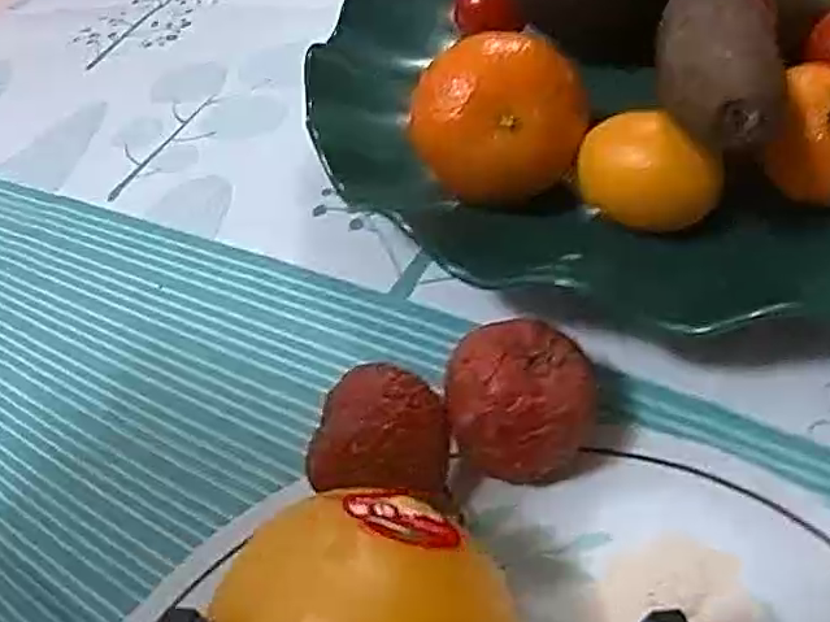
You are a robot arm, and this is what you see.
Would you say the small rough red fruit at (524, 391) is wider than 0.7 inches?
Yes

